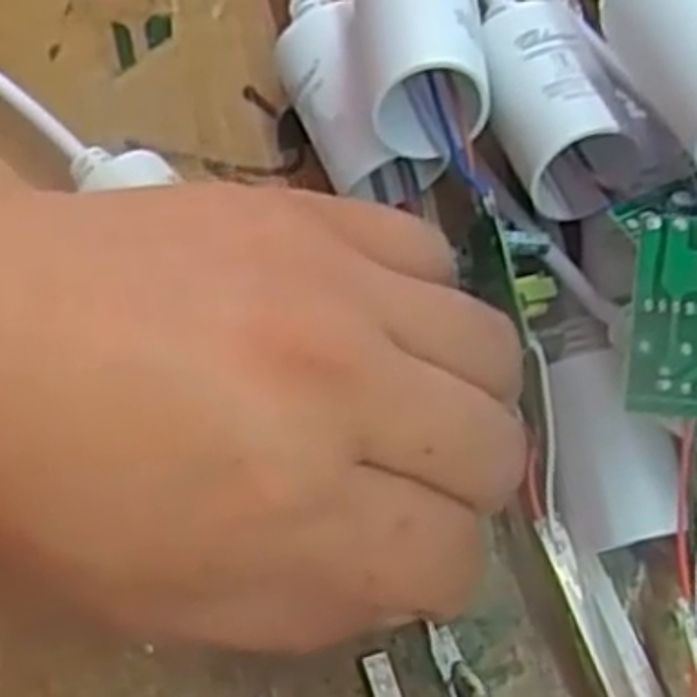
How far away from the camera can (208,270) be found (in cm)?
20.7

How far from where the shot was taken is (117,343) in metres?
0.20

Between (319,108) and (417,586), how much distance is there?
0.393 ft

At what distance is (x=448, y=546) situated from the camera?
0.21m

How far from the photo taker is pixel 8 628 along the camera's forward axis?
0.893 feet

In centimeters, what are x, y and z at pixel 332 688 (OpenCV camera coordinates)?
(-0.4, 7.9, 26.3)

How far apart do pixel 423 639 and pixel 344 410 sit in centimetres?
8.8

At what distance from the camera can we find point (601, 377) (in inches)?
9.96

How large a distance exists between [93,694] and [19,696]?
1.7 cm

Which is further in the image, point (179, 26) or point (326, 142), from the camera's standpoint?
point (179, 26)

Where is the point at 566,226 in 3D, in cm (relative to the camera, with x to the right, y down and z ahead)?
(5.0, -2.8, 26.3)

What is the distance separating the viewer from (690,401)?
0.699 ft

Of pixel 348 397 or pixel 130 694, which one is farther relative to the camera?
pixel 130 694

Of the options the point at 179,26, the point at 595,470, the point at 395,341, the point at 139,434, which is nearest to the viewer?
the point at 139,434

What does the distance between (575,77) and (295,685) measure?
149 mm

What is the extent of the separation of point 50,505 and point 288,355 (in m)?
0.05

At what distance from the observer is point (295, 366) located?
0.20 m

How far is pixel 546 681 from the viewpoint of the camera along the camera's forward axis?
26.1 centimetres

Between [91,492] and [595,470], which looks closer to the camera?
[91,492]

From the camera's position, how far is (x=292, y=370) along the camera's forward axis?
0.20 metres

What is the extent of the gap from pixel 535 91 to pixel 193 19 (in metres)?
0.10

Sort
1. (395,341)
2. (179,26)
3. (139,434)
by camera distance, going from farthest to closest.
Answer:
(179,26) > (395,341) > (139,434)

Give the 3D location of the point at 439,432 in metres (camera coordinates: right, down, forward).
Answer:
(0.017, 0.015, 0.210)
